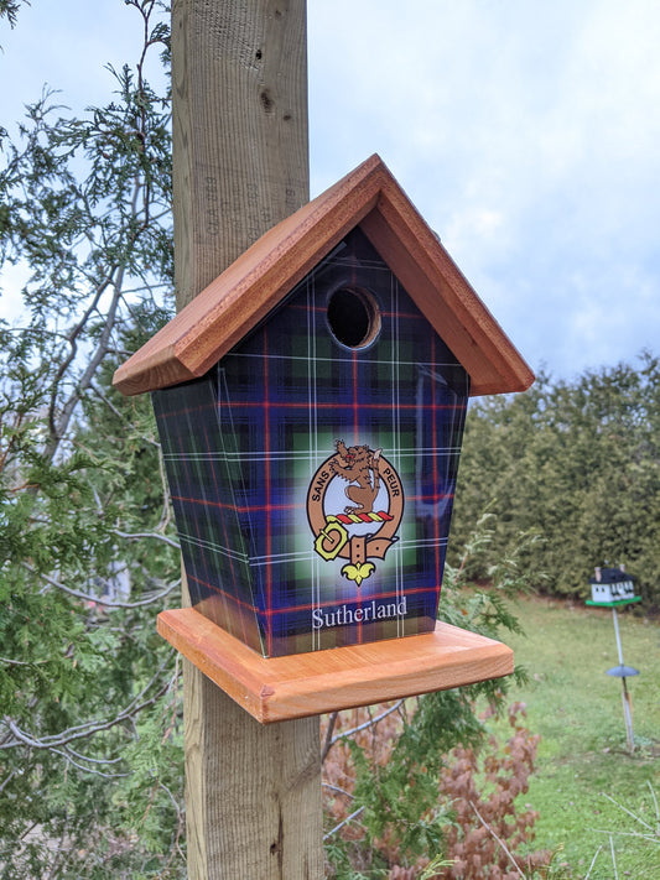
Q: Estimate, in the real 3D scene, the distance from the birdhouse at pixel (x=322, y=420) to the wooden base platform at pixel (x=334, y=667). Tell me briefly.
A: roughly 13.1 cm
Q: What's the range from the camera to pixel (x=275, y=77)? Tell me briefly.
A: Looks like 66.5 cm.
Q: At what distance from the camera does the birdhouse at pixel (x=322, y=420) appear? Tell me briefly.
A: Looks like 53.9 cm.
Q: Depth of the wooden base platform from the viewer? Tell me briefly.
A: It's about 50.8 cm away.
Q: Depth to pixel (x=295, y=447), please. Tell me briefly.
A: Close to 53.0 cm.
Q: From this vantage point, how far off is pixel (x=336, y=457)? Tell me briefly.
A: Roughly 54.2 cm.
